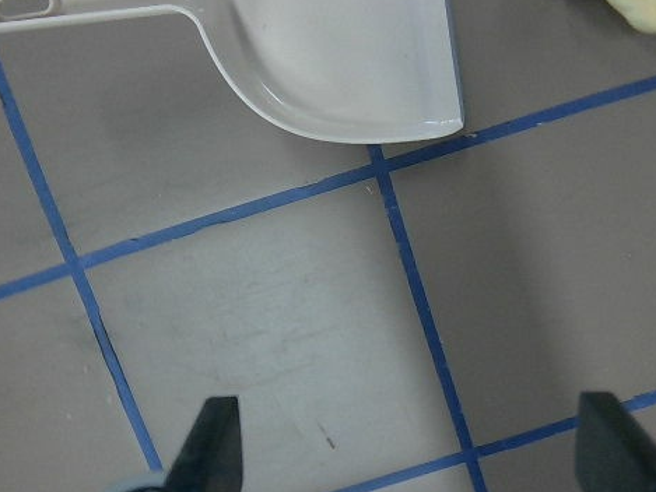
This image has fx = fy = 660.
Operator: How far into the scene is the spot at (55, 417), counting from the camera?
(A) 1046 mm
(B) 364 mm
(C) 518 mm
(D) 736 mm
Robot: C
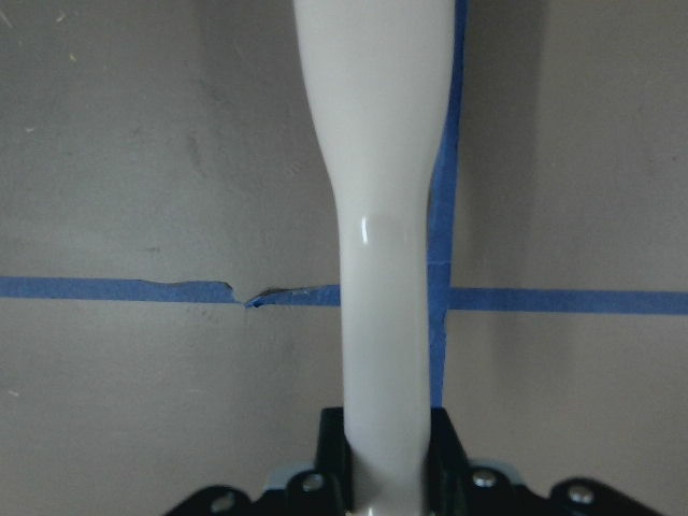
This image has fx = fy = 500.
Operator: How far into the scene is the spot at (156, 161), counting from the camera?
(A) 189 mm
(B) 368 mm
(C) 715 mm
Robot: A
